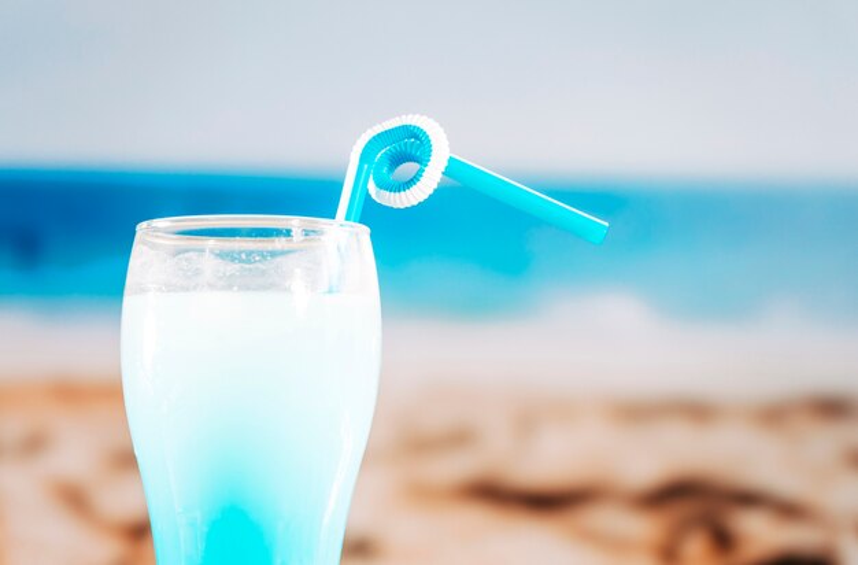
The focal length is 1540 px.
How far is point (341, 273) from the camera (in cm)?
44.5
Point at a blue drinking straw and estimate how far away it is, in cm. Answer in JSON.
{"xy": [431, 170], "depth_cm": 46.1}
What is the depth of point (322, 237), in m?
0.440
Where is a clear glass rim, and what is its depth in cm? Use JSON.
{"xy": [241, 222], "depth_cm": 43.6}
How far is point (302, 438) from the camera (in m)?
0.437
